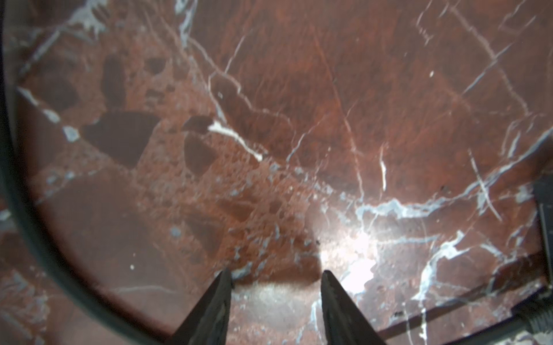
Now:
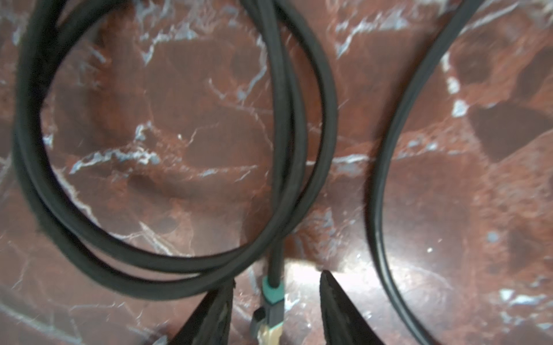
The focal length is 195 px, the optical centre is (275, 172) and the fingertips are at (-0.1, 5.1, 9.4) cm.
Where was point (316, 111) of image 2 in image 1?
out of view
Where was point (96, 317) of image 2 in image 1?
out of view
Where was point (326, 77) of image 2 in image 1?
out of view
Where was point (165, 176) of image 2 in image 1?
out of view
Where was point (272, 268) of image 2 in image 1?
out of view
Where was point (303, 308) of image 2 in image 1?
out of view
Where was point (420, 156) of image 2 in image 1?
[67, 187]
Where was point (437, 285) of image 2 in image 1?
[159, 295]
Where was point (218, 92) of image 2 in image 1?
out of view
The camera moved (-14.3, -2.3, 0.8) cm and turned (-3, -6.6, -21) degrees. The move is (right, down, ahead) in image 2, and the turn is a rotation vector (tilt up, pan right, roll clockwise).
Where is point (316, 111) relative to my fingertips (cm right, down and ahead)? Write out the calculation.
In image 1: out of view, so can't triangulate
Depth ≈ 8.8 cm
Right of the camera ≈ 1.9 cm
Down from the camera ≈ -2.6 cm
Offset = (right, down, depth) − fingertips = (1.9, -2.6, 8.8) − (-0.1, 5.1, 9.4) = (2.0, -7.7, -0.6) cm
Between the fingers? no
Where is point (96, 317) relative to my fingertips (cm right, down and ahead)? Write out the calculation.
In image 1: out of view, so can't triangulate
Depth ≈ 12.8 cm
Right of the camera ≈ -11.8 cm
Down from the camera ≈ 9.0 cm
Offset = (right, down, depth) − fingertips = (-11.8, 9.0, 12.8) − (-0.1, 5.1, 9.4) = (-11.7, 3.9, 3.4) cm
Between the fingers? no
